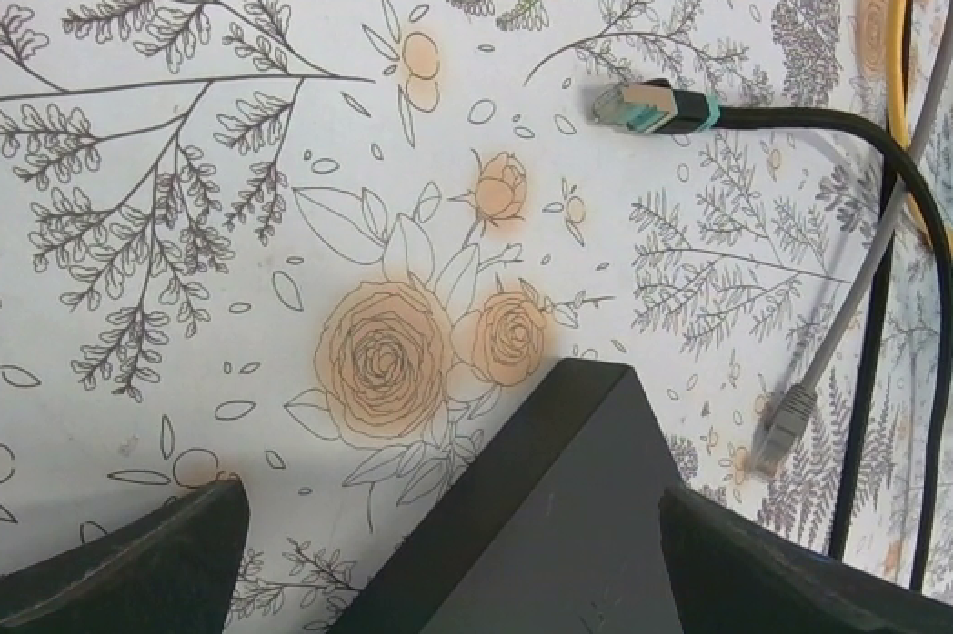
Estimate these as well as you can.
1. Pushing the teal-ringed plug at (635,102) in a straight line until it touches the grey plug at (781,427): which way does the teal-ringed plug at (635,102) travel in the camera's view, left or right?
right
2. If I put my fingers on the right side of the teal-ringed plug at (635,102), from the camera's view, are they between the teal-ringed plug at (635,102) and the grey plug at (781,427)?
yes
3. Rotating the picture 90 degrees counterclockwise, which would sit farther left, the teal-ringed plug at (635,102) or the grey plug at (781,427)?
the teal-ringed plug
